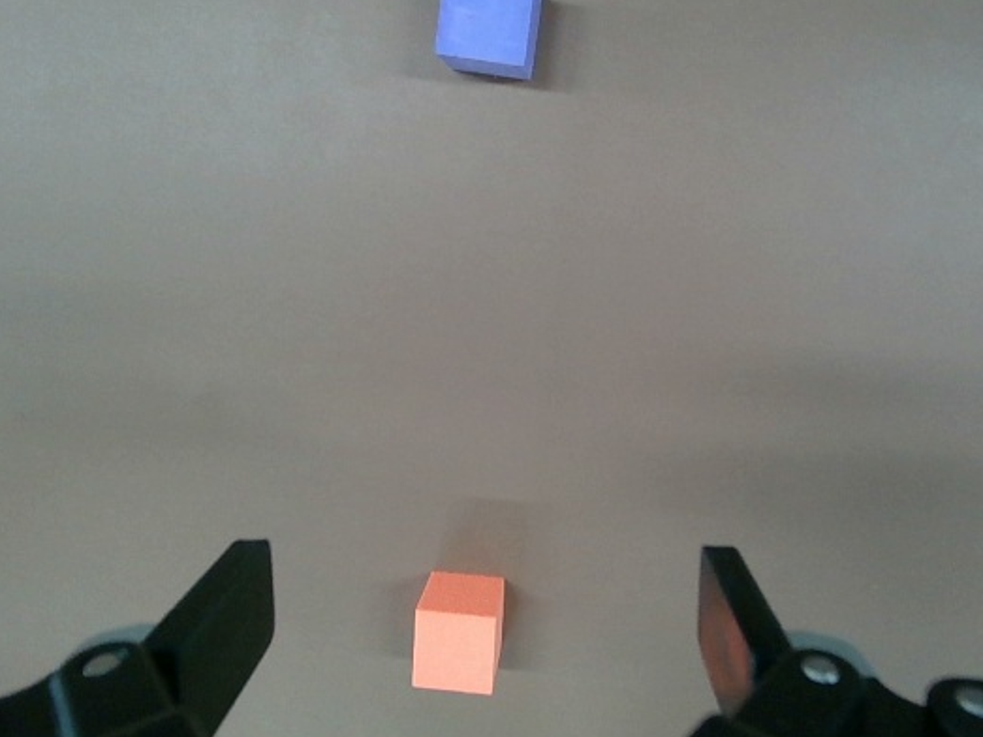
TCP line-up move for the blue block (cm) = 2 left and 19 up
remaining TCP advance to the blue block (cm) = 33
